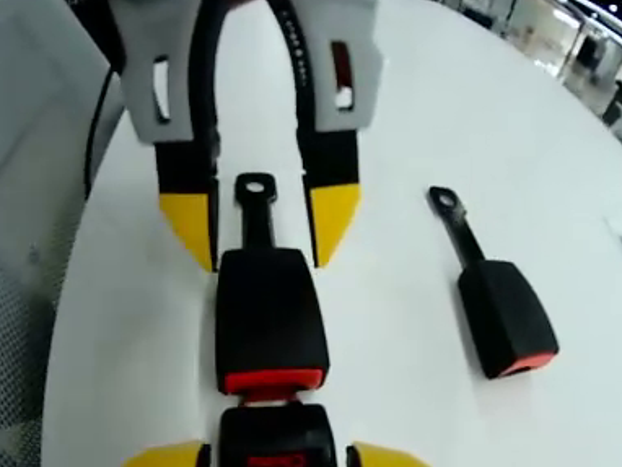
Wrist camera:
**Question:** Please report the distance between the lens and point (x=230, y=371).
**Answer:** ~12.5 cm.

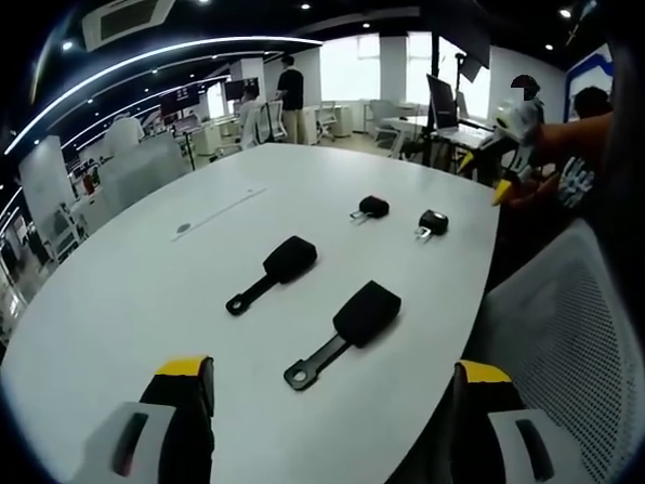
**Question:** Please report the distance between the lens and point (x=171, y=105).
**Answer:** ~266.1 cm.

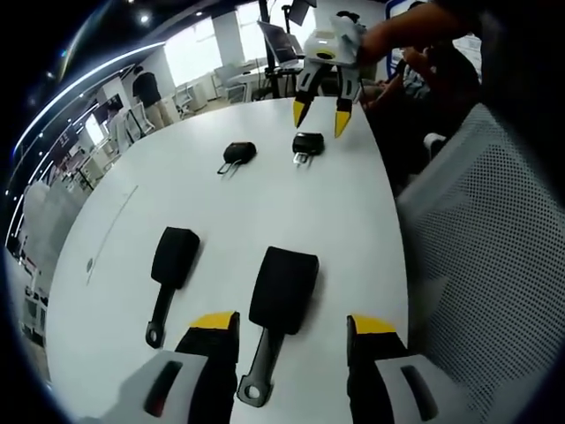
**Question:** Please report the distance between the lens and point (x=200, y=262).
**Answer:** ~20.2 cm.

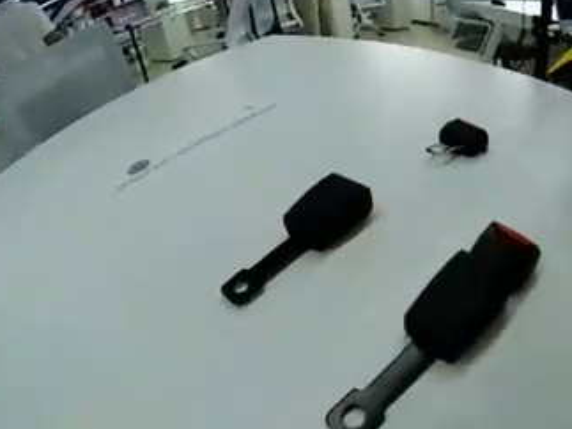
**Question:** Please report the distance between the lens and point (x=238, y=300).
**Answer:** ~28.9 cm.

